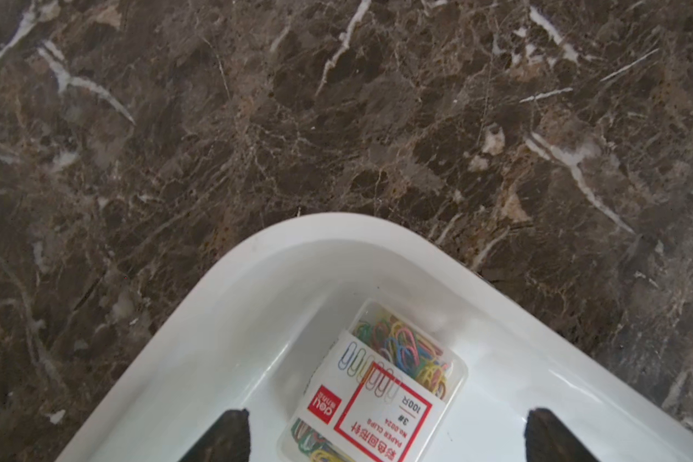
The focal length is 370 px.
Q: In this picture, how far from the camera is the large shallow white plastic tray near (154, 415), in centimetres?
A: 12
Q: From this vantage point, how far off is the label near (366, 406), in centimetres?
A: 15
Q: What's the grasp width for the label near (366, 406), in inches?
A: 2
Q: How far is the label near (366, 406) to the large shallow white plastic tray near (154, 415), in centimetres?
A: 7
